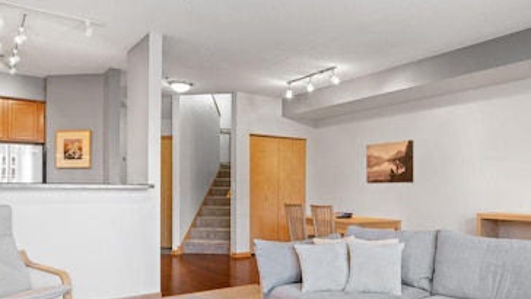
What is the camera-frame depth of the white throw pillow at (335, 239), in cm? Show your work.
Opposite edges: (312, 241), (357, 238)
True size across the line of sight ≈ 32.7 cm
Apparent size = √((357 - 312)² + (241 - 238)²) = 45 px
Focal length ≈ 430 px
Distance = focal length · true size / apparent size = 430 · 32.7 / 45 = 312.5 cm
